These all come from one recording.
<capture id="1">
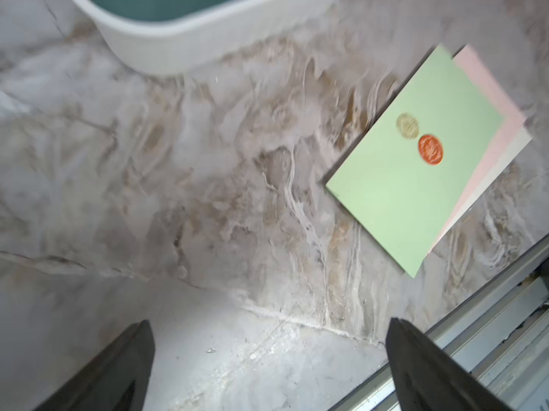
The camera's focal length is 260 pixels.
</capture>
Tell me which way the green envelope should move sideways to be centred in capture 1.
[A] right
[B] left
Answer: B
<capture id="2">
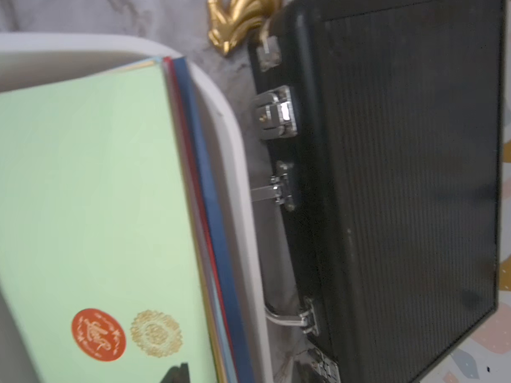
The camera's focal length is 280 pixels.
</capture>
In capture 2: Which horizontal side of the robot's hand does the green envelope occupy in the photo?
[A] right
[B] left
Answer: B
